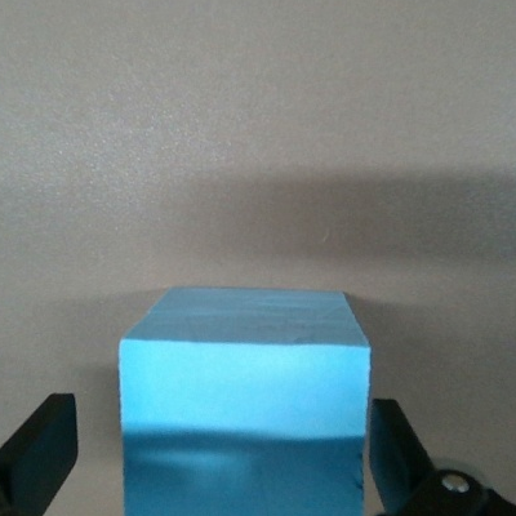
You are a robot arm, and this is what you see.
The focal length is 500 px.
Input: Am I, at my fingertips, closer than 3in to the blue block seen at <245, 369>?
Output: yes
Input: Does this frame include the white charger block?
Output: no
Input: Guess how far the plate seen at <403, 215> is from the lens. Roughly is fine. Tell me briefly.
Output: I'd need a view that shows the plate, and this one doesn't.
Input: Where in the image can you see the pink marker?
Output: I'd need a view that shows the pink marker, and this one doesn't.
